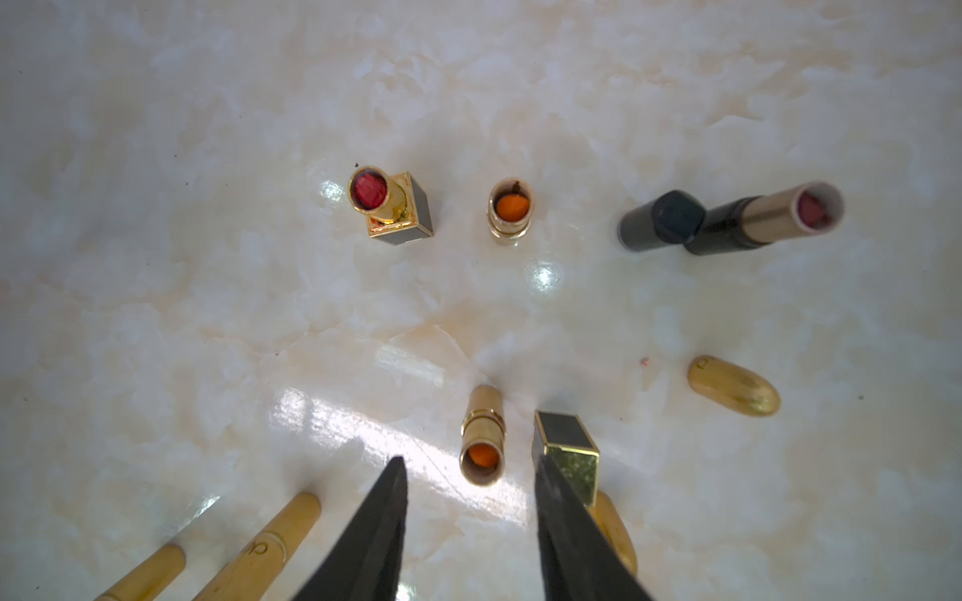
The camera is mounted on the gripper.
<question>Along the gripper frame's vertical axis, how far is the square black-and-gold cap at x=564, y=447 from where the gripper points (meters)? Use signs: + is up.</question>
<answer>-0.030</answer>
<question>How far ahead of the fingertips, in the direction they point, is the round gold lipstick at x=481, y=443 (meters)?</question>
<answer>0.024</answer>
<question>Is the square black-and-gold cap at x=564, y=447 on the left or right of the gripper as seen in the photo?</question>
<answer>right</answer>
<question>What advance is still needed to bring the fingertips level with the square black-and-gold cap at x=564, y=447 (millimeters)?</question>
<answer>35</answer>
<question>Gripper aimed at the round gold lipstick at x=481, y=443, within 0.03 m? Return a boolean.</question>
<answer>true</answer>
